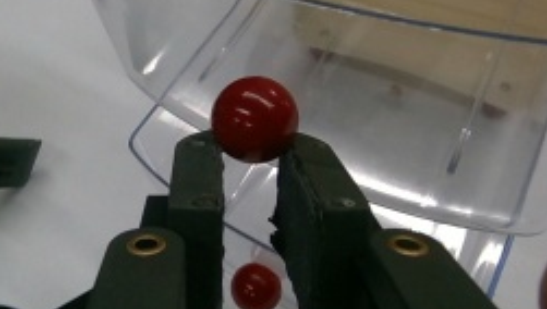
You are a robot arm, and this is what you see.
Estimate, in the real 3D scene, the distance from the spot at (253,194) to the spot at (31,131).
The distance is about 0.131 m.
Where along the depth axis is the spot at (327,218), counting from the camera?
Approximately 0.078 m.
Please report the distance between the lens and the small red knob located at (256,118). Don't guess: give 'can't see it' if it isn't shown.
It's 0.099 m away.
